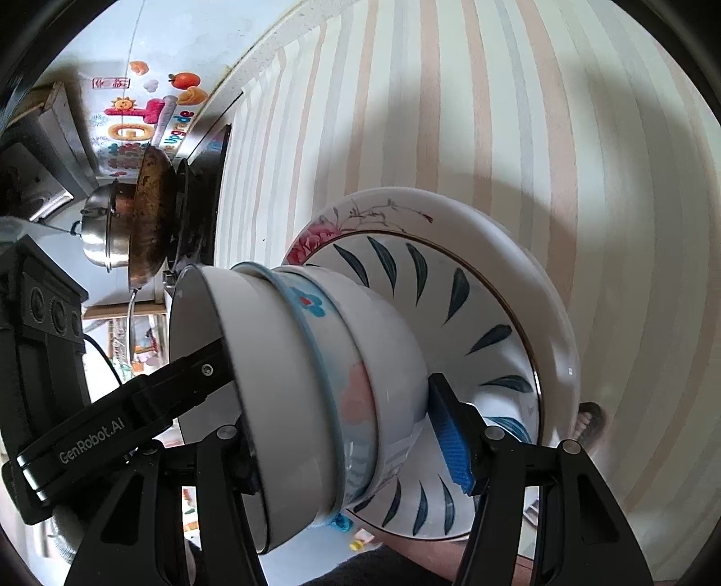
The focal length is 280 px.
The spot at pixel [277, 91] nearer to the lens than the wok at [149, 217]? Yep
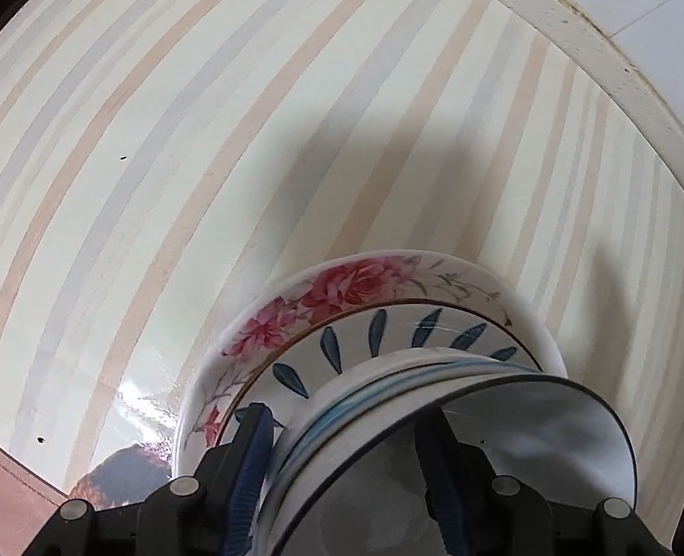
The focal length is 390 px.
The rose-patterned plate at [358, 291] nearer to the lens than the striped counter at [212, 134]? Yep
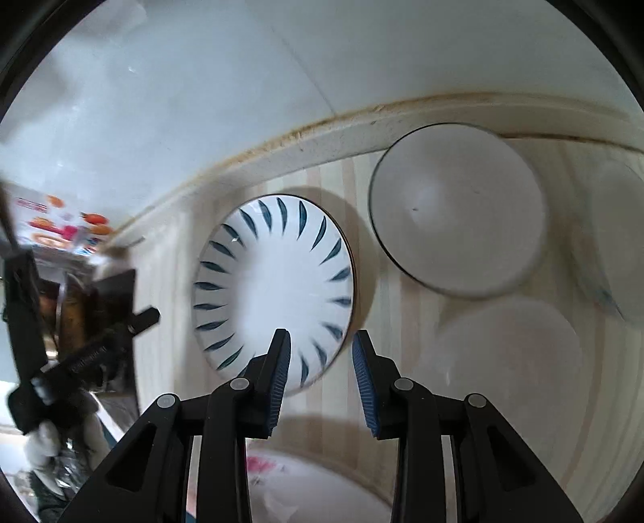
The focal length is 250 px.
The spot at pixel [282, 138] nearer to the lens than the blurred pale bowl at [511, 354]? Nope
